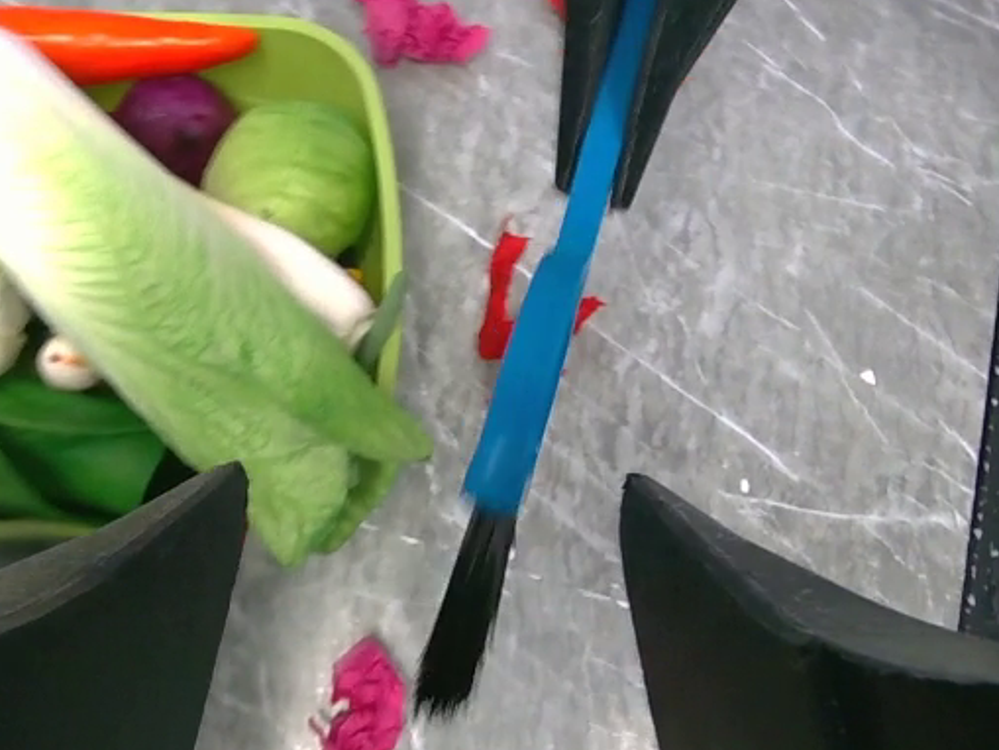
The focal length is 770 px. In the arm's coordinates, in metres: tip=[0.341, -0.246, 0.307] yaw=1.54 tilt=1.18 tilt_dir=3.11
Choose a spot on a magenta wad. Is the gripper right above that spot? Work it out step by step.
Magenta wad: at (364, 705)
Going straight down, the gripper lands at: (451, 583)
Offset right in the image ≈ -0.043 m
Offset up in the image ≈ -0.062 m
Image right, in the arm's axes = (cos(yaw), sin(yaw)) = (cos(1.54), sin(1.54)) = (0.031, 1.000)
Image up, in the arm's axes = (-sin(yaw), cos(yaw)) = (-1.000, 0.031)
Move = offset right × image right + offset up × image up = -0.043 × (0.031, 1.000) + (-0.062) × (-1.000, 0.031) = (0.061, -0.045) m
New position = tip + move = (0.341, -0.246) + (0.061, -0.045) = (0.402, -0.291) m
Length of the move = √(0.061² + (-0.045)²) = 0.076 m
Lined up (within 0.02 m)? 0.076 ≥ 0.02, so no
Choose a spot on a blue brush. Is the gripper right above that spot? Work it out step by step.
Blue brush: at (546, 319)
Going straight down, the gripper lands at: (451, 583)
Offset right in the image ≈ 0.021 m
Offset up in the image ≈ 0.030 m
Image right, in the arm's axes = (cos(yaw), sin(yaw)) = (cos(1.54), sin(1.54)) = (0.031, 1.000)
Image up, in the arm's axes = (-sin(yaw), cos(yaw)) = (-1.000, 0.031)
Move = offset right × image right + offset up × image up = 0.021 × (0.031, 1.000) + 0.030 × (-1.000, 0.031) = (-0.029, 0.022) m
New position = tip + move = (0.341, -0.246) + (-0.029, 0.022) = (0.312, -0.224) m
Length of the move = √((-0.029)² + 0.022²) = 0.036 m
Lined up (within 0.02 m)? 0.036 ≥ 0.02, so no
